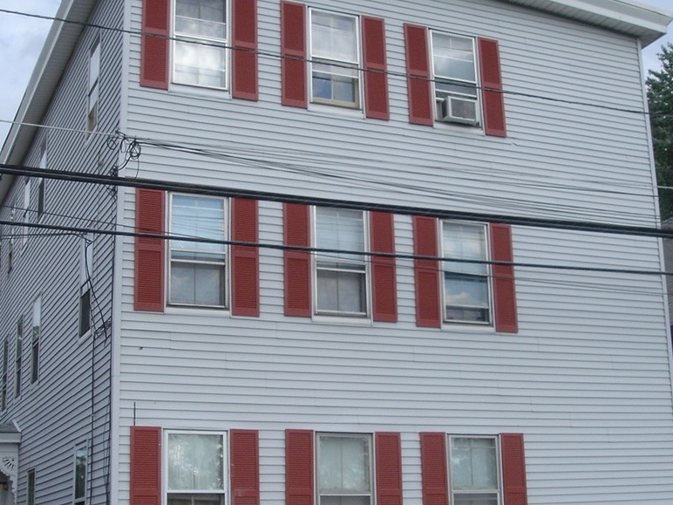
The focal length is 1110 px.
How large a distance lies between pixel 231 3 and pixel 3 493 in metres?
11.3

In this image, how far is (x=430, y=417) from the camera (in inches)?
645

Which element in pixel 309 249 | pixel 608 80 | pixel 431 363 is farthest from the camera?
pixel 608 80

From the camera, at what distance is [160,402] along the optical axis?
14.7 meters

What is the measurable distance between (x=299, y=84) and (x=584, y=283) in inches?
225

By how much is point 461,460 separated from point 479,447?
0.40m

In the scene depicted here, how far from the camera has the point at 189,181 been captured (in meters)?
15.7

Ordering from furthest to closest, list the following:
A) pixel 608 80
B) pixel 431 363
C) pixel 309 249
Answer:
pixel 608 80 → pixel 431 363 → pixel 309 249

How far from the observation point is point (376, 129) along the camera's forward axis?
56.6 ft

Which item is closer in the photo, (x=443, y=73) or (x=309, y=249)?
(x=309, y=249)

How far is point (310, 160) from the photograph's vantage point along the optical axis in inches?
656

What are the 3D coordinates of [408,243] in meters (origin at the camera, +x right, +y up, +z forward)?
(1.10, 0.13, 17.10)

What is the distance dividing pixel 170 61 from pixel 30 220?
7554 mm

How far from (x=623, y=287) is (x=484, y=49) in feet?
15.1

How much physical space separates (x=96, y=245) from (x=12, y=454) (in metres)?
6.71

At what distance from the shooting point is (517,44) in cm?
1897

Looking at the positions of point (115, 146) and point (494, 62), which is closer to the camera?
point (115, 146)

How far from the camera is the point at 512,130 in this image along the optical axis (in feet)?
60.5

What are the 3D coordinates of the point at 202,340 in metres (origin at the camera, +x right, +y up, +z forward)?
(-1.83, -1.20, 15.20)

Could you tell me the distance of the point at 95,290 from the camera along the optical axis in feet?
52.2

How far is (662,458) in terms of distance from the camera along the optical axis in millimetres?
18202

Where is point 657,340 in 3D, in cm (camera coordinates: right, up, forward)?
(540, -148, 1867)

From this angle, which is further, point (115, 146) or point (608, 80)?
point (608, 80)
